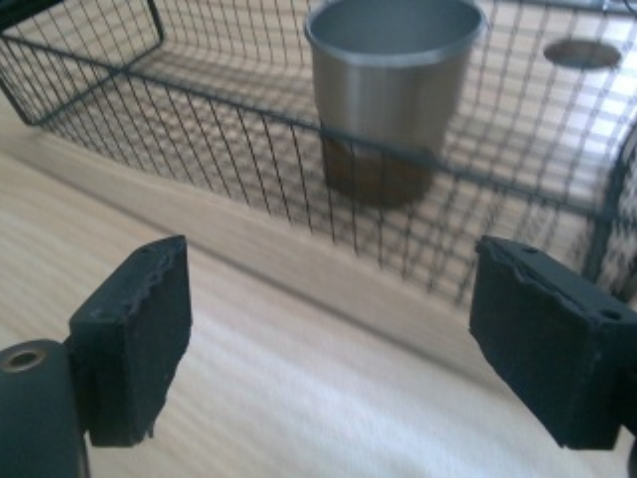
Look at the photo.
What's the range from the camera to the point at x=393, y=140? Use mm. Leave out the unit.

201

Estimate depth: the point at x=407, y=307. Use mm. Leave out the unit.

196

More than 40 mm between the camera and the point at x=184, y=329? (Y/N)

Y

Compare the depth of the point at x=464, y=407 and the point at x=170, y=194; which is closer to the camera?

point at x=464, y=407

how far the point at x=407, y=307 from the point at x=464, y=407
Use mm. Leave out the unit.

47

